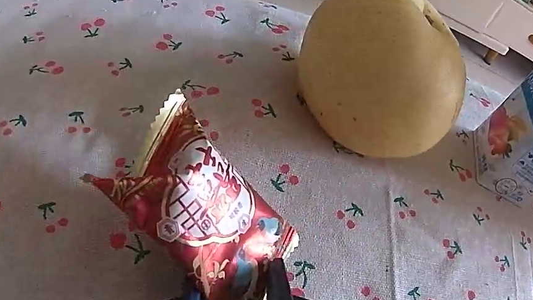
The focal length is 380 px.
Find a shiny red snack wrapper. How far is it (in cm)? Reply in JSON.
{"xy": [185, 197], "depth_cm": 10.5}
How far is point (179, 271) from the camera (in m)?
0.13
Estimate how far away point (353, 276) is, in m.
0.14
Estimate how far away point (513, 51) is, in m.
1.27
